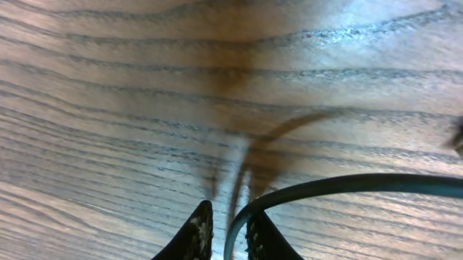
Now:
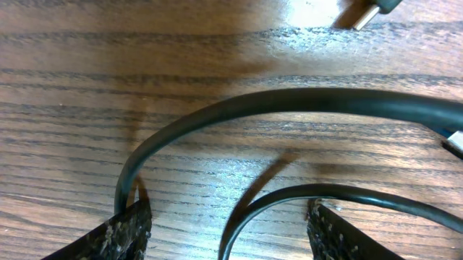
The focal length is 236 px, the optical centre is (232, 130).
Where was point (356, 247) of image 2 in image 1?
on the gripper
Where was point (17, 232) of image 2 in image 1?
[76, 231]
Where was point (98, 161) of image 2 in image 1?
[157, 186]
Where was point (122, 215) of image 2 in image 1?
on the gripper
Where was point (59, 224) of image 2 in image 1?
[112, 231]
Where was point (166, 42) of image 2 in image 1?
[232, 106]
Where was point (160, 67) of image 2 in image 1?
[224, 124]
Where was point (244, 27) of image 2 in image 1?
[297, 103]
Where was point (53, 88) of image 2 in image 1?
[135, 128]
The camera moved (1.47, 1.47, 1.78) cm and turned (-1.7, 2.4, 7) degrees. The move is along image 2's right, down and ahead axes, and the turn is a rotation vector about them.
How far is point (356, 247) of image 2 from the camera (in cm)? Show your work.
Match in image 1: it moves with the camera, so can't triangulate
Estimated depth: about 6.1 cm
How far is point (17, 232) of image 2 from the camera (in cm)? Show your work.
Match in image 1: (76, 231)
Lens distortion: small
With the camera's turn undone = (76, 231) rotated by (1.7, -2.4, -7) degrees = (77, 245)
Shift in x = 77 - 17 = 60 px
Pixels from centre = 77 - 232 = -155 px
Depth = (focal length * move right - pixels from centre * move ahead) / shift = (236 * 1.47 - (-155) * 1.78) / 60 = (346.92 - (-275.9)) / 60 = 622.82 / 60 = 10.4 cm
